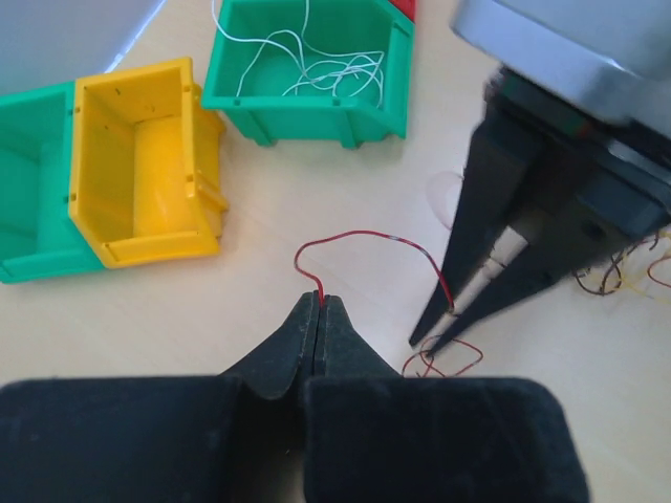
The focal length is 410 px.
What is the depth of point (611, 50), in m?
0.079
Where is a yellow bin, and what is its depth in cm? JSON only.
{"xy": [148, 203], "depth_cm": 43.9}
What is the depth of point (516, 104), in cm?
12.7
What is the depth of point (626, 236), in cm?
11.9
